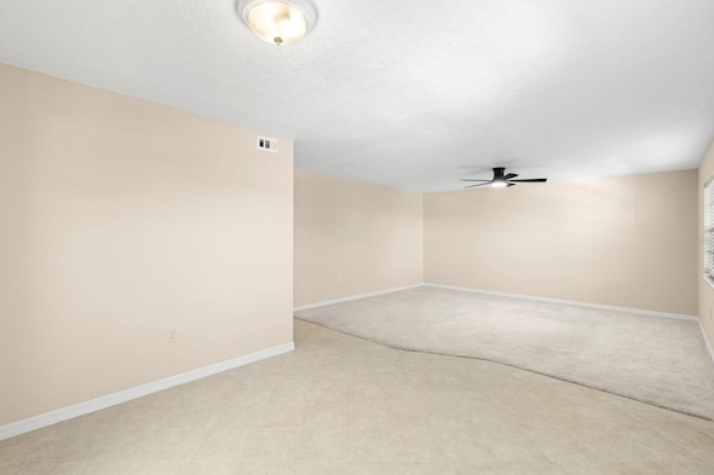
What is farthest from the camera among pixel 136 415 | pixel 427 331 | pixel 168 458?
pixel 427 331

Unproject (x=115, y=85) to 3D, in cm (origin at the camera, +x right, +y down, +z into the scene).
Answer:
(-194, -122, 252)

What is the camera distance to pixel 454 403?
272 cm

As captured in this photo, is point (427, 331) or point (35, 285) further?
point (427, 331)

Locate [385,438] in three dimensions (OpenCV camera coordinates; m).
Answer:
(0.20, 1.40, 2.22)

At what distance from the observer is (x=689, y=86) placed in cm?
254

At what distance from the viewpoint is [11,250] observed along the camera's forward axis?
2.20 m

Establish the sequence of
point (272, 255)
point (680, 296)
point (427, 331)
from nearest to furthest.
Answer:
point (272, 255) → point (427, 331) → point (680, 296)

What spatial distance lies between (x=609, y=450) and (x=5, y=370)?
4142 mm

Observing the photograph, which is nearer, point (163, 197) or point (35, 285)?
point (35, 285)

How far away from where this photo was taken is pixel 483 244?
796 cm

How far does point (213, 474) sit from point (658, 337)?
5743mm

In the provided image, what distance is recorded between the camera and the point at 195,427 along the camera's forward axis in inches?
90.9

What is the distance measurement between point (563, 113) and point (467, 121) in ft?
2.81

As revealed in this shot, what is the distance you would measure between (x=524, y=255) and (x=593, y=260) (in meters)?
1.25

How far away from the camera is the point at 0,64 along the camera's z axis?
2.17 metres

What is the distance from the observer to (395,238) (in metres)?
8.23

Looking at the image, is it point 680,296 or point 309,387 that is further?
point 680,296

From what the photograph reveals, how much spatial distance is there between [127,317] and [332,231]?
4310 mm

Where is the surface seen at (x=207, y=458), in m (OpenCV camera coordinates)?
(-0.95, 1.40, 1.98)

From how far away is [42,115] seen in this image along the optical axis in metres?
2.34

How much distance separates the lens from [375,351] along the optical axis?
3.93m

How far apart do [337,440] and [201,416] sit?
1110mm
